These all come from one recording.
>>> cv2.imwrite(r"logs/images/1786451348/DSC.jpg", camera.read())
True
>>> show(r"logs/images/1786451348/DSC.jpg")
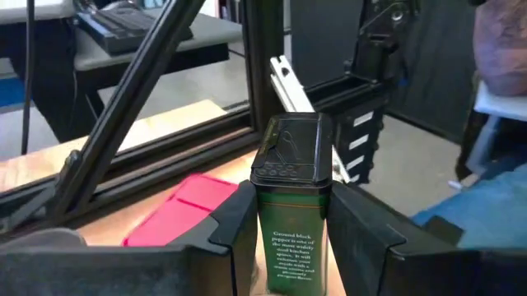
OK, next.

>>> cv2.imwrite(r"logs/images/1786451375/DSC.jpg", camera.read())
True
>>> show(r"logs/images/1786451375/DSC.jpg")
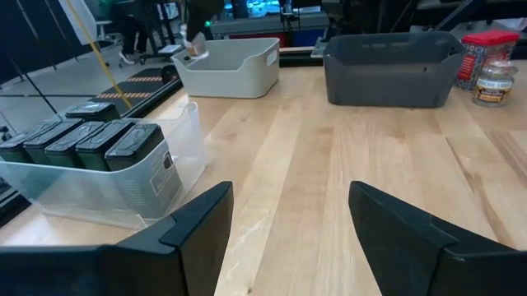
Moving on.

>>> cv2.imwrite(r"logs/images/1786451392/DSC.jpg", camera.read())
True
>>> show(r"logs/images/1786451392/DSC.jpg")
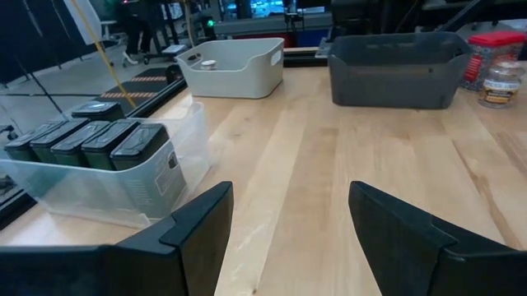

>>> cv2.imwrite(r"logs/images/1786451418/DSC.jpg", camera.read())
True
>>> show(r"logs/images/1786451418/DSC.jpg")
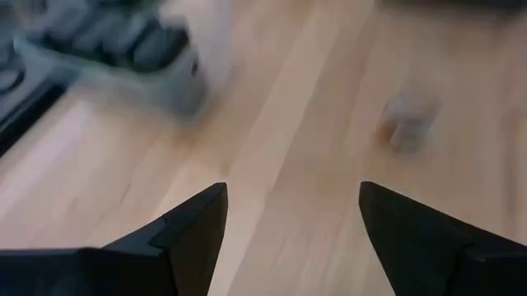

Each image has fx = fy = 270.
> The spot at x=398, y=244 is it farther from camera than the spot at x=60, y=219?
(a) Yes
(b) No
(b) No
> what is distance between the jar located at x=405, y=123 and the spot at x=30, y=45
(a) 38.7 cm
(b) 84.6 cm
(a) 38.7 cm
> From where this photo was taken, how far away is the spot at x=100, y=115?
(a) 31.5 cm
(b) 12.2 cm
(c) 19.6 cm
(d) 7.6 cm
(a) 31.5 cm
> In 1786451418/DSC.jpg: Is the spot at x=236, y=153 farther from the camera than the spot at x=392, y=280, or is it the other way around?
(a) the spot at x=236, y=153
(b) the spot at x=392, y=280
(a) the spot at x=236, y=153
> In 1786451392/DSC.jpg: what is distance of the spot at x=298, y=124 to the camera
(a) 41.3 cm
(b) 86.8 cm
(a) 41.3 cm
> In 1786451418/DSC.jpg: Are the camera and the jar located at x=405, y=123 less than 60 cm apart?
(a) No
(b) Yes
(b) Yes
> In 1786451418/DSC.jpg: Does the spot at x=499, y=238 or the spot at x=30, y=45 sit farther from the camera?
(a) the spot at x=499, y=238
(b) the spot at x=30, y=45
(b) the spot at x=30, y=45
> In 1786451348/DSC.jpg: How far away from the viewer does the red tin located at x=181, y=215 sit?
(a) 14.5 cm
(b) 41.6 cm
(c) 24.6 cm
(a) 14.5 cm
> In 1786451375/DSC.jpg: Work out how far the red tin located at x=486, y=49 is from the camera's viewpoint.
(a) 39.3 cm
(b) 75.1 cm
(a) 39.3 cm
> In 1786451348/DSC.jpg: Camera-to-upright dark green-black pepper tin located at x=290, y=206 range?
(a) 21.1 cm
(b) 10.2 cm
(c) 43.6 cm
(b) 10.2 cm
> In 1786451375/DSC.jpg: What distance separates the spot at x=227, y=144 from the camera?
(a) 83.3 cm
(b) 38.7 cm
(b) 38.7 cm
